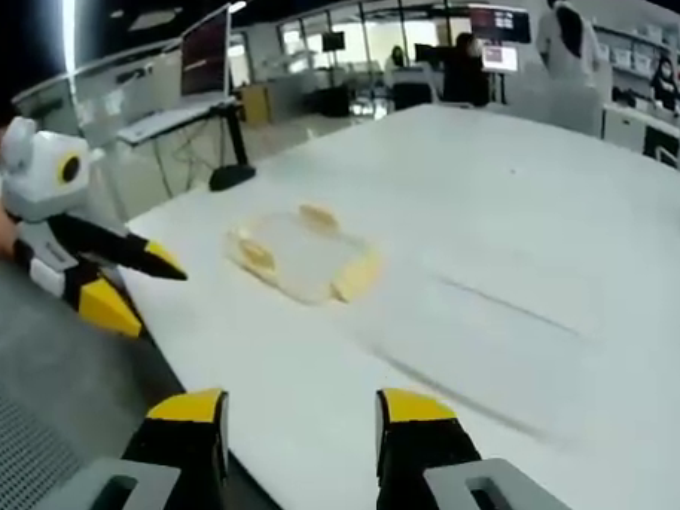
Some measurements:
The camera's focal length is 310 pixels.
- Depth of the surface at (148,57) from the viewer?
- Maybe 3730 millimetres.
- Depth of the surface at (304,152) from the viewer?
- Maybe 710 millimetres.
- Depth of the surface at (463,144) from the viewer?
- Maybe 670 millimetres.
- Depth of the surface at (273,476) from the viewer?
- Maybe 163 millimetres.
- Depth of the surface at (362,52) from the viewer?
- Maybe 4898 millimetres.
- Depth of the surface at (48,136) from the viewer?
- Maybe 159 millimetres.
